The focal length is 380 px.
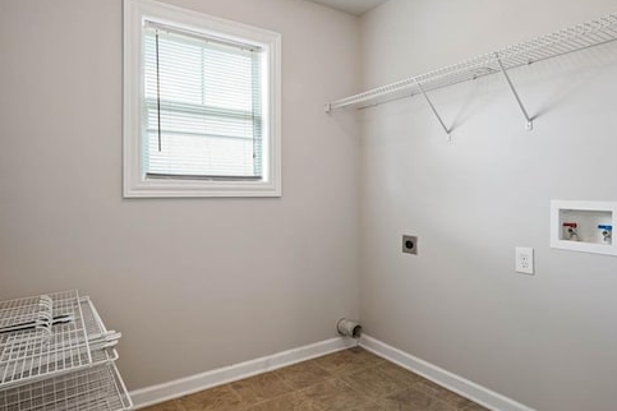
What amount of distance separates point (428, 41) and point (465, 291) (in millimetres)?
1528

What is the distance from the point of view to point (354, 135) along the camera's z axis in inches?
114

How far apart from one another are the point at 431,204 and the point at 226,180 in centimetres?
129

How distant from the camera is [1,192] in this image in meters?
1.67

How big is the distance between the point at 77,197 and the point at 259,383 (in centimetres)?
149

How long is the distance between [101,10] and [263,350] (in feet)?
7.21

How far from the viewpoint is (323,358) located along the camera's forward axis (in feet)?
8.93

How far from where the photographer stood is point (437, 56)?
7.70 ft

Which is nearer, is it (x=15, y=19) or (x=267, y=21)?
(x=15, y=19)

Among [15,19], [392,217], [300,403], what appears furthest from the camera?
[392,217]

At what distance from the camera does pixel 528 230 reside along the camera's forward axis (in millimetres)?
1999

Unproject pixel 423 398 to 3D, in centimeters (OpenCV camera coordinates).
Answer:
(63, 106, 223)

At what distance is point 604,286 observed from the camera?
5.78 feet

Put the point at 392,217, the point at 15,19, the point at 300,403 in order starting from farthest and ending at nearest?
the point at 392,217 > the point at 300,403 > the point at 15,19

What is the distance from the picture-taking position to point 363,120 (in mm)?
2890

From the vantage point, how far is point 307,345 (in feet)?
8.92

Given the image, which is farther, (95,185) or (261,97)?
(261,97)

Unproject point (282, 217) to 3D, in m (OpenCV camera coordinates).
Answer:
(-0.18, 0.08, 2.58)

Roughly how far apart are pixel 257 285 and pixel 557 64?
6.59 ft

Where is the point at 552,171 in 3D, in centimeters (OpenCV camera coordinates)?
(115, -17, 189)

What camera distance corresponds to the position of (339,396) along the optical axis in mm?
2234

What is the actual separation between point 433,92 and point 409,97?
0.19 meters

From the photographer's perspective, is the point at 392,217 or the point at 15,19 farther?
the point at 392,217
